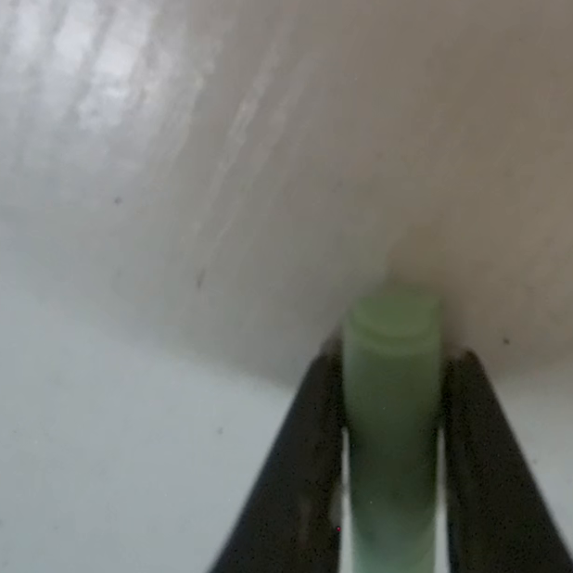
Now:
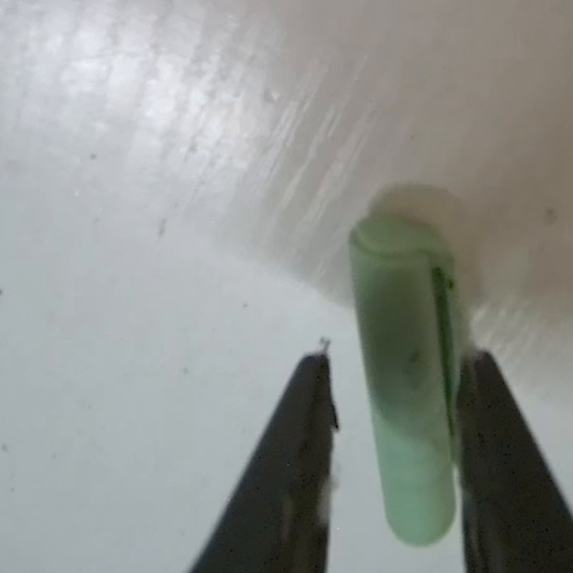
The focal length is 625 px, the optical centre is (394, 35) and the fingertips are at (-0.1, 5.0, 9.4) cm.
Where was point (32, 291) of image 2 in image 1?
[35, 355]
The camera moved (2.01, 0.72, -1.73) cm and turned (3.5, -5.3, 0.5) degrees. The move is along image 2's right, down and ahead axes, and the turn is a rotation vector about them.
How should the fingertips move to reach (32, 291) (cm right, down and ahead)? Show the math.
In image 1: (35, 355)
Lens distortion: small
With the camera's turn undone = (35, 355) rotated by (-3.5, 5.3, -0.5) degrees = (101, 391)
Disparity in y = 391 - 291 = 100 px
Pixels from centre = 391 - 35 = 356 px
Depth = (focal length * move down - pixels from centre * move ahead) / disparity = (625 * 0.72 - 356 * (-1.73)) / 100 = (450 - (-615.88)) / 100 = 1065.88 / 100 = 10.7 cm
Right of the camera ≈ -6.2 cm
Down from the camera ≈ 4.1 cm
From the fingertips = (right, down, depth) - fingertips = (-6.2, 4.1, 10.7) - (-0.1, 5.0, 9.4) = (-6.1, -0.9, 1.3) cm
Between the fingers? no
